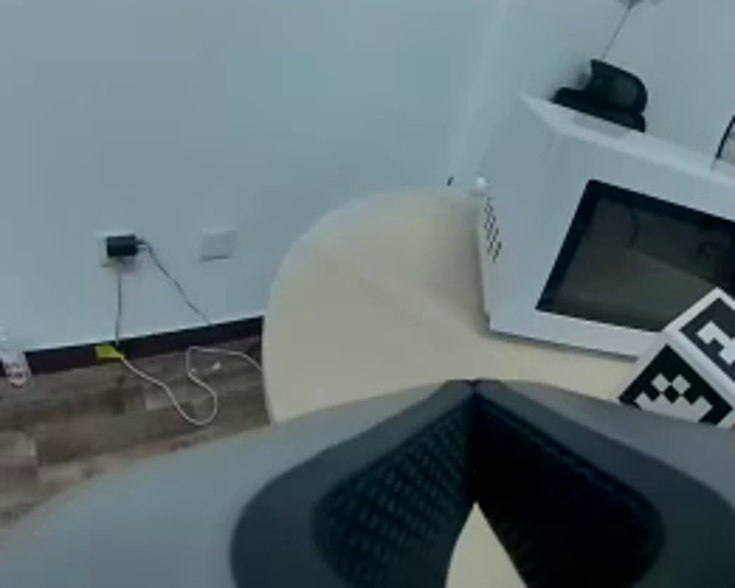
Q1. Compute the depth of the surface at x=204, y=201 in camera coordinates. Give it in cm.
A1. 110.0 centimeters.

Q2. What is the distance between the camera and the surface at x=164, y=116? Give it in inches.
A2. Close to 36.2 inches.

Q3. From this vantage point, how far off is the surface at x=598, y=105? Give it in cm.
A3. Close to 131.7 centimeters.

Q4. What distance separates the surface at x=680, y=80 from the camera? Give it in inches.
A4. Depth: 49.3 inches.

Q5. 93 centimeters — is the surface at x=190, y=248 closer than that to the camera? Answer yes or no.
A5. No

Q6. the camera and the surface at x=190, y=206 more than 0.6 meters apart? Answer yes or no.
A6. Yes

